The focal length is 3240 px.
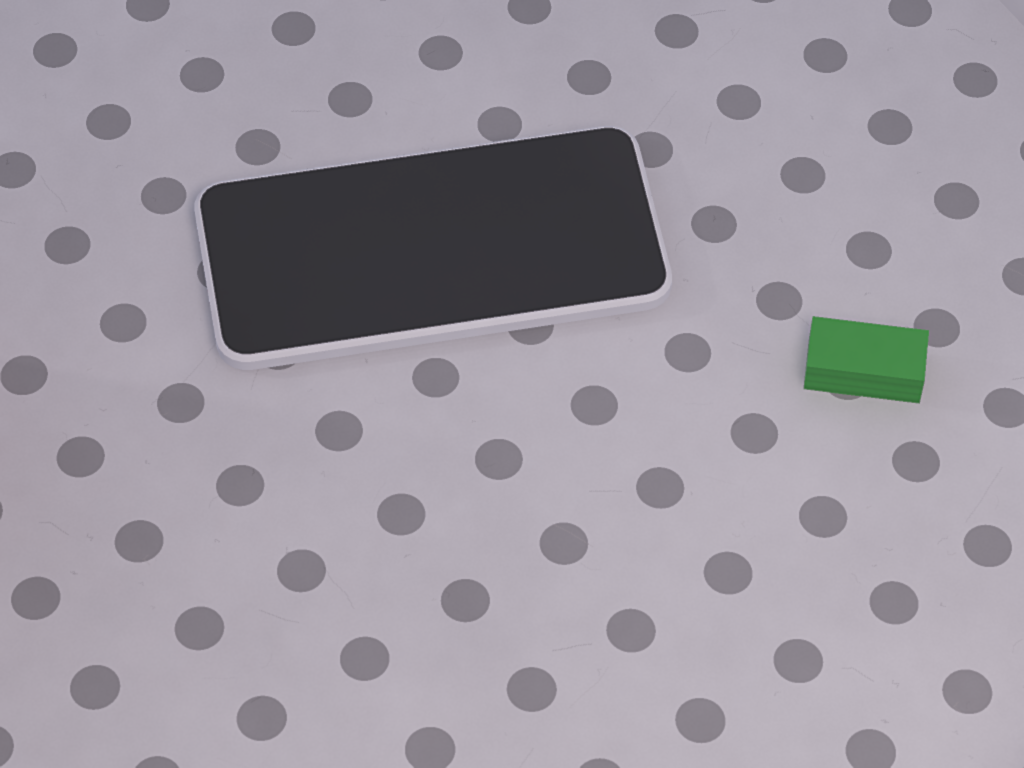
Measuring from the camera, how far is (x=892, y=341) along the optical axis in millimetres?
1083

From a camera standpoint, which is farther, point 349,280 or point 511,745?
point 349,280

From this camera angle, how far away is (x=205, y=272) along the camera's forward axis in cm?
110.4

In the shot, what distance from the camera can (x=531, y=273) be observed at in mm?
1103

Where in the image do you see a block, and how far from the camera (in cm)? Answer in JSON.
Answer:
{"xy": [866, 359], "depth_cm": 107.9}

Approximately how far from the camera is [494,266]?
3.624 ft

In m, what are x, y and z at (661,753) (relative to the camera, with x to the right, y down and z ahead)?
(0.047, 0.116, 1.016)

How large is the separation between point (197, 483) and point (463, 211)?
0.14m

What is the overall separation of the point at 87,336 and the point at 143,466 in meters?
0.06

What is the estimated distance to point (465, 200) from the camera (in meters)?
1.12

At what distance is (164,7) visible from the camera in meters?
1.17

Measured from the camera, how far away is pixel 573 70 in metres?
1.16

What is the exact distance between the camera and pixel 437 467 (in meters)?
1.07

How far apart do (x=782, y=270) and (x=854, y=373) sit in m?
0.06

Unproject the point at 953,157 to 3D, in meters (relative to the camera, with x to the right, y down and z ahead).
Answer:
(0.155, -0.080, 1.142)

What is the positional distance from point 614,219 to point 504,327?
57mm

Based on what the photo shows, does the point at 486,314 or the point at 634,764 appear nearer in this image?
the point at 634,764
